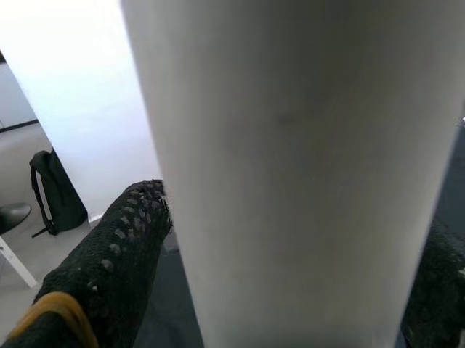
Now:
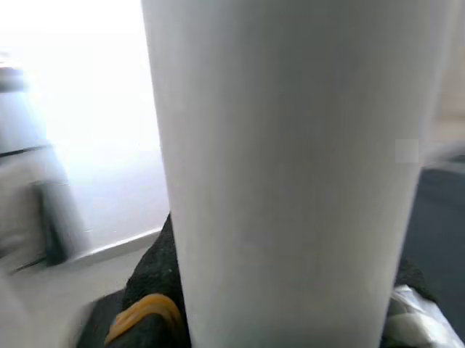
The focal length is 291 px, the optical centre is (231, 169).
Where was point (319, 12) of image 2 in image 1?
out of view
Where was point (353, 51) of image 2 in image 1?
out of view
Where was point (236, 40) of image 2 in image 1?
out of view
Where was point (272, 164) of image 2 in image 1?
out of view
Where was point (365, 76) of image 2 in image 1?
out of view
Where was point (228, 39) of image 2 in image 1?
out of view
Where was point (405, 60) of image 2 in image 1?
out of view
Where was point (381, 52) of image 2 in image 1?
out of view
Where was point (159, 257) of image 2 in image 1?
on the gripper
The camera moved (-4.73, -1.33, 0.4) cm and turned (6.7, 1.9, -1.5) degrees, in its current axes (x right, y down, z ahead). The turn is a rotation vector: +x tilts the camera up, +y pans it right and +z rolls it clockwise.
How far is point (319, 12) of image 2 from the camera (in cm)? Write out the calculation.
Same point in image 1: out of view, so can't triangulate
Depth ≈ 3.6 cm
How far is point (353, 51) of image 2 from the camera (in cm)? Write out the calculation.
Same point in image 1: out of view, so can't triangulate
Depth ≈ 3.8 cm
